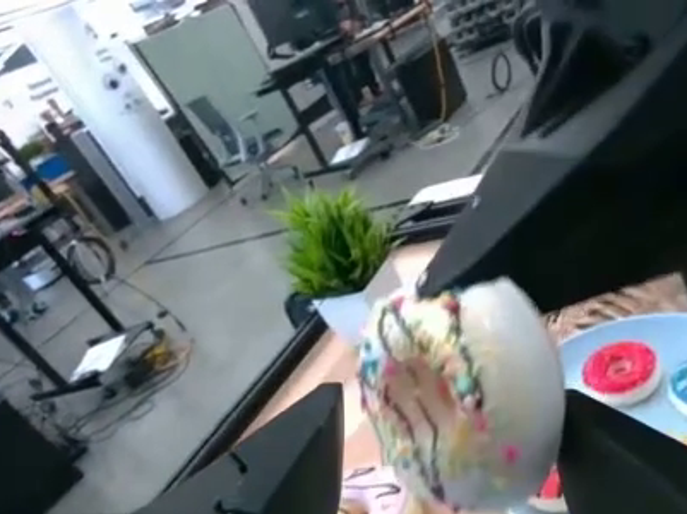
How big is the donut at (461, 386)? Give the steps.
Actual span ≈ 3.9 cm
Edge pixels: (450, 292), (475, 508)
Span in pixels = sqrt((475 - 450)^2 + (508 - 292)^2) = 217 px
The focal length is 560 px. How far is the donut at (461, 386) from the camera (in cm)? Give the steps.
Distance from the camera = focal length * actual span / span in pixels = 560 * 3.9 / 217 = 10.1 cm
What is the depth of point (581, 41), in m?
0.119
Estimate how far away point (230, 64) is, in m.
3.790
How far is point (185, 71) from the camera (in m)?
3.842
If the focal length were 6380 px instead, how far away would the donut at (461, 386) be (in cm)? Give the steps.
Distance from the camera = focal length * actual span / span in pixels = 6380 * 3.9 / 217 = 114.7 cm
